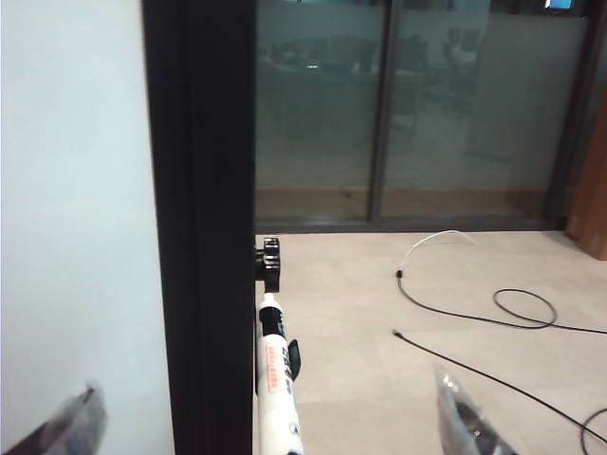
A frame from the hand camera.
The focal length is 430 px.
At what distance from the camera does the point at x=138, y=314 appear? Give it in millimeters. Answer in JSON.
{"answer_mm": 176}

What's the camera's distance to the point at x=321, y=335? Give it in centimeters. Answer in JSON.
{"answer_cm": 156.9}

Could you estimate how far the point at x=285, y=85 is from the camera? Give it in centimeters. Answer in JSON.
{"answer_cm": 207.3}

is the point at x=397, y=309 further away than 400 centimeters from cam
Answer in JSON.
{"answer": false}

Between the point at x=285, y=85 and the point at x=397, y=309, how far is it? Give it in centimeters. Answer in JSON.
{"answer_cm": 116.4}

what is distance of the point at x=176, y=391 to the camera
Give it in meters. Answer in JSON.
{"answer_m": 0.189}

